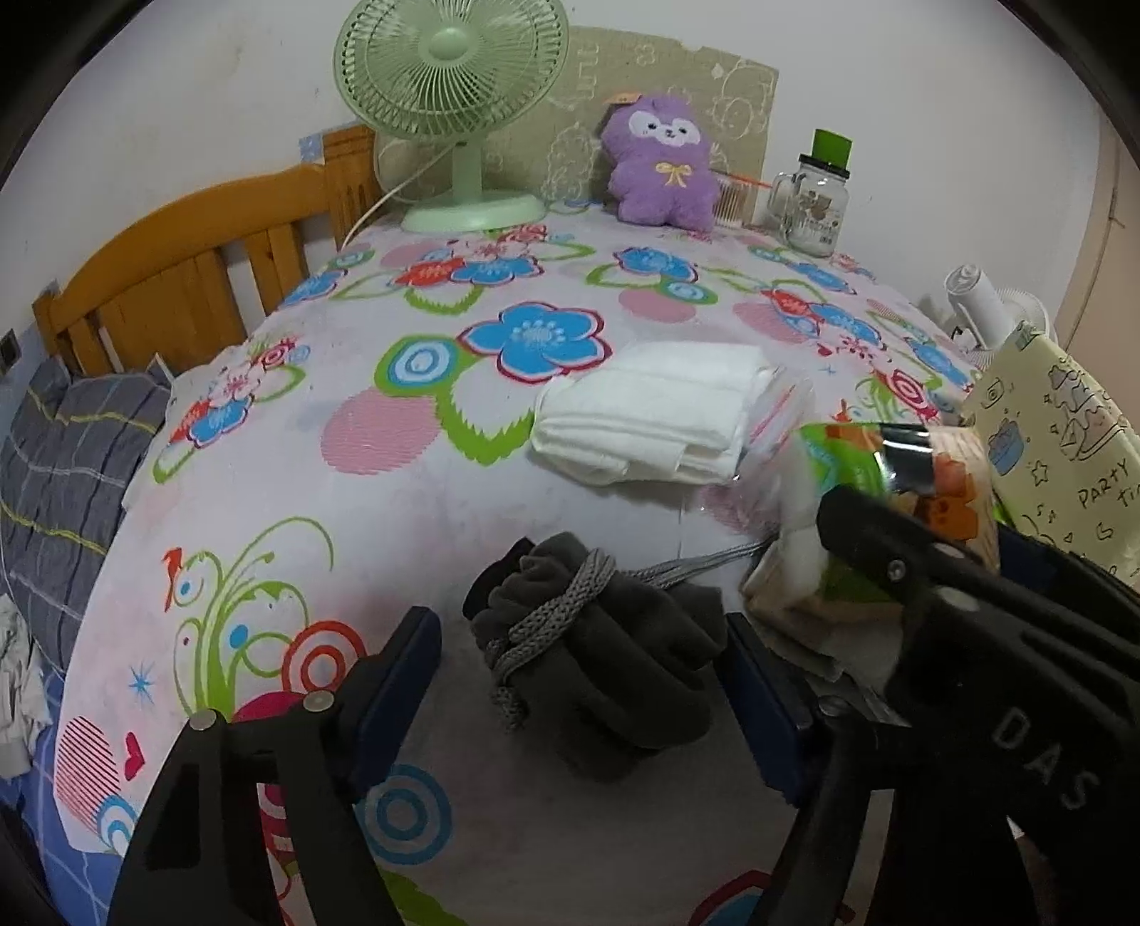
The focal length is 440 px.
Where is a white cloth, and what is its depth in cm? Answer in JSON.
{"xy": [667, 409], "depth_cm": 13.3}
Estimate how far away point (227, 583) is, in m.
0.12
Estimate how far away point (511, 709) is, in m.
0.09
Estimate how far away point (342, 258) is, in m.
0.34
